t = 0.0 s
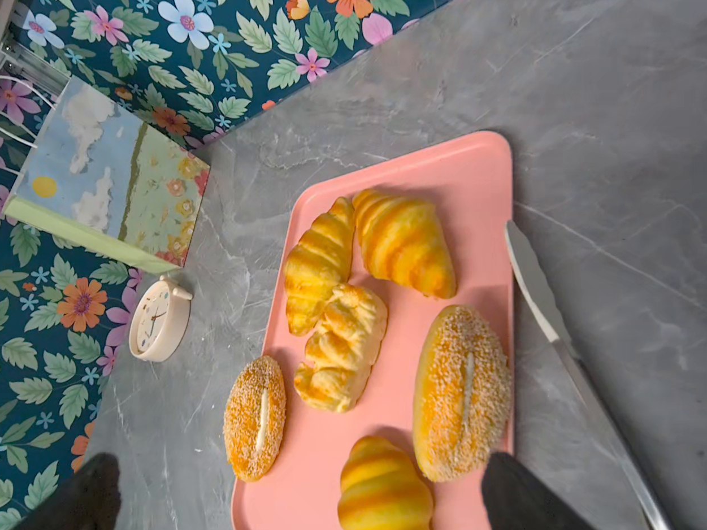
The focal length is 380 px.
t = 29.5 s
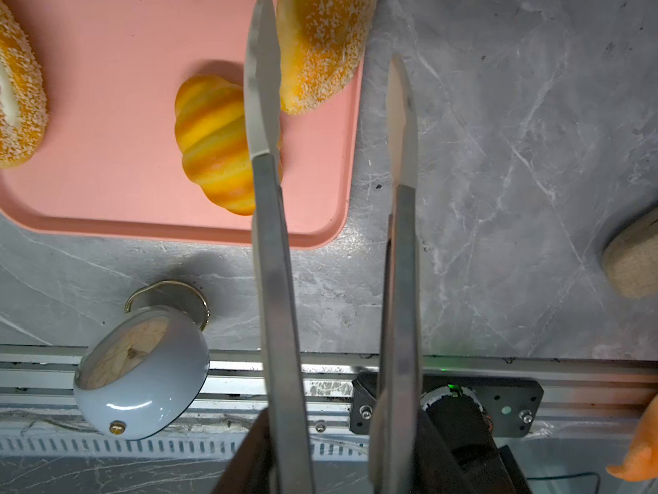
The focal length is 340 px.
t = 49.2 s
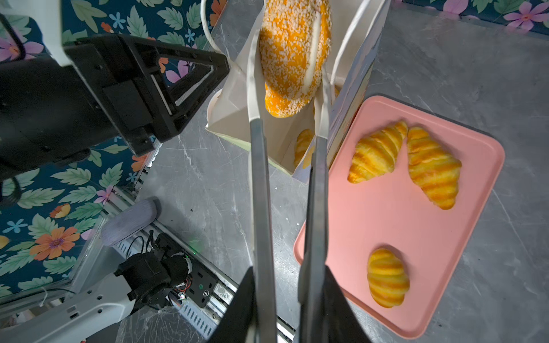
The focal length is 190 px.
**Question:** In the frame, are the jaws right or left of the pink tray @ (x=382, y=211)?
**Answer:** Left

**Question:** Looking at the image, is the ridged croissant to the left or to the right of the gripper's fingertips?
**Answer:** Right

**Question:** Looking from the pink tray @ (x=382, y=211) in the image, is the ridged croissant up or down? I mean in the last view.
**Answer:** Up

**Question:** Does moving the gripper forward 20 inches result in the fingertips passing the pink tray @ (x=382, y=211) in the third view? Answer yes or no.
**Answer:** Yes

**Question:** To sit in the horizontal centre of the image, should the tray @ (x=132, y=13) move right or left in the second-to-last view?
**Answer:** Right

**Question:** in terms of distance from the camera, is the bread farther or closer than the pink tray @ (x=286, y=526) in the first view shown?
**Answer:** Closer

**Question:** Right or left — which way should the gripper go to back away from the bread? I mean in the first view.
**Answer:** Left

